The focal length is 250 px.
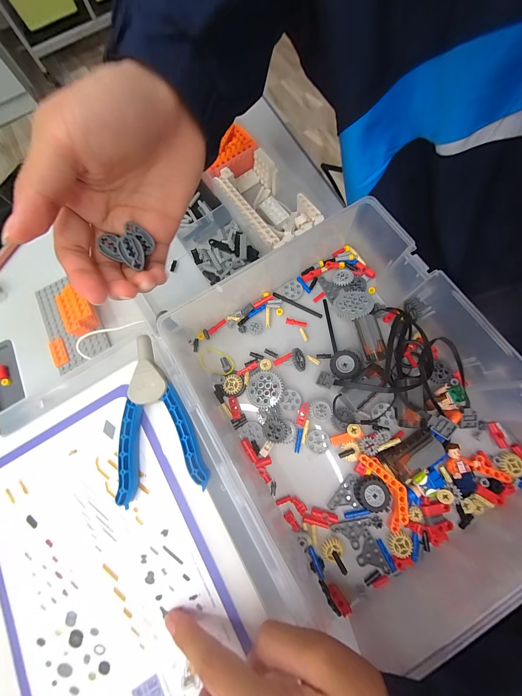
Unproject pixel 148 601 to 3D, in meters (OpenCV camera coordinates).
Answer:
(-0.080, 0.179, 0.175)

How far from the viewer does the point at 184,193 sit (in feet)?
0.576

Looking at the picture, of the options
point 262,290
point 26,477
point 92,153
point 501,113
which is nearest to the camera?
point 92,153

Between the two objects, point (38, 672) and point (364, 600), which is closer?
point (38, 672)

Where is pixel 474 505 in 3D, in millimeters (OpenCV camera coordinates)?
(195, 144, 226)

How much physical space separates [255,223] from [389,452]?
0.922ft

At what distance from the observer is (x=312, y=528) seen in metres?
0.229

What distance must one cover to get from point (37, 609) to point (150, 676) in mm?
93

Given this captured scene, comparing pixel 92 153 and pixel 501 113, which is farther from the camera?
pixel 501 113

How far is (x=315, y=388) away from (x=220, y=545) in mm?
156

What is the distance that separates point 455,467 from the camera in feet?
0.750

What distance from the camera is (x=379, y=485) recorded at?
0.226 m

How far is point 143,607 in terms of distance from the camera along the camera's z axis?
0.175 metres

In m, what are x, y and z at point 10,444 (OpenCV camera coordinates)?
(-0.218, 0.084, 0.216)

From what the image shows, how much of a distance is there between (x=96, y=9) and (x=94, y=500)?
214.3 cm

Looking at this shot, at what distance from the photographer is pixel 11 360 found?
0.302 meters

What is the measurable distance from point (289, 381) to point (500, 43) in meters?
0.271

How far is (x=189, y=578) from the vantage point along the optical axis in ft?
0.584

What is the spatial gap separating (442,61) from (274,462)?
0.342 metres

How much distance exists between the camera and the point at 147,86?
0.128 metres

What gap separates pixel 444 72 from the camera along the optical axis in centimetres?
17.3

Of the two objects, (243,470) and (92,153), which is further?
(243,470)

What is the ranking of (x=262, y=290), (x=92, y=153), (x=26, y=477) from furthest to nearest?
(x=262, y=290) → (x=26, y=477) → (x=92, y=153)
